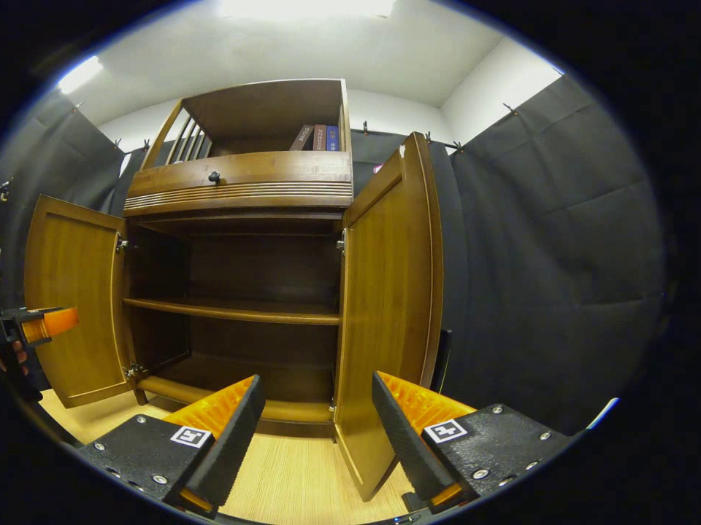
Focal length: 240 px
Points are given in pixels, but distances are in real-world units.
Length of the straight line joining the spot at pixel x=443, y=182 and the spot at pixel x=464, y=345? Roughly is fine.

0.94 m

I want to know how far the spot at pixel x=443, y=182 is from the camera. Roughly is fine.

1.12 m

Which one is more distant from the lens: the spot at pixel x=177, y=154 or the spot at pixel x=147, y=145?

The spot at pixel x=147, y=145

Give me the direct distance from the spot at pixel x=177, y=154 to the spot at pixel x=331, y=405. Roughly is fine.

1.04 m

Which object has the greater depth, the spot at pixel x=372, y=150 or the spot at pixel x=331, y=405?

The spot at pixel x=372, y=150

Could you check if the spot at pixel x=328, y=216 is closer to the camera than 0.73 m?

Yes

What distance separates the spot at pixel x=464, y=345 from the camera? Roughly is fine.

1.00 m

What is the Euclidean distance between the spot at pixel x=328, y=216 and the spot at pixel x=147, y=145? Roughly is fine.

1.50 m

